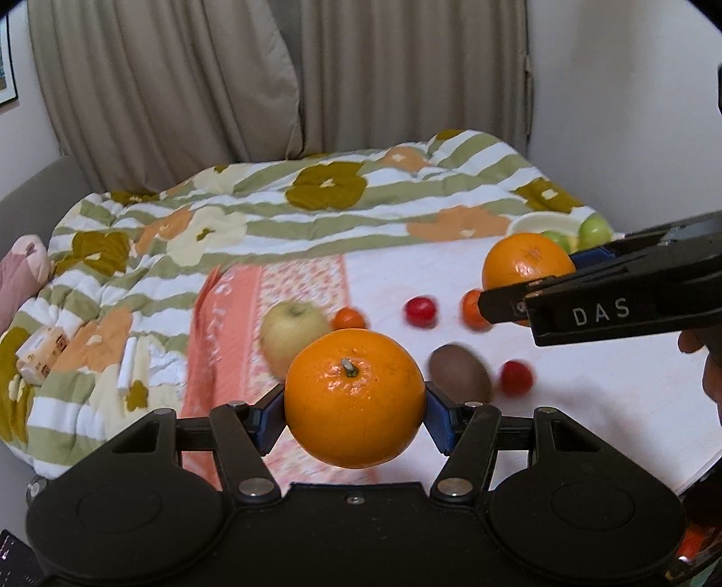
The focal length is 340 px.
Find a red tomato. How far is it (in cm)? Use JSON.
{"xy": [419, 310], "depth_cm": 33.4}
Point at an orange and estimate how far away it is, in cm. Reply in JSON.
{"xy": [354, 398], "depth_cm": 11.6}
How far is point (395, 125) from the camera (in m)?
1.287
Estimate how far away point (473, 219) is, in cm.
81.4
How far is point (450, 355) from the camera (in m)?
0.283
